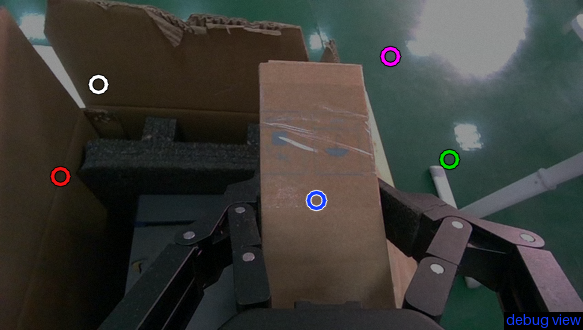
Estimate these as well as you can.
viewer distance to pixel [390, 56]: 1823 millimeters
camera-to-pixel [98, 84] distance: 361 millimeters
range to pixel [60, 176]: 331 millimeters
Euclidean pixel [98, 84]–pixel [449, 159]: 1619 millimeters
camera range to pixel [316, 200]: 123 millimeters
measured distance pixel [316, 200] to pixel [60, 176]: 339 millimeters
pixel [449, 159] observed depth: 1581 millimeters
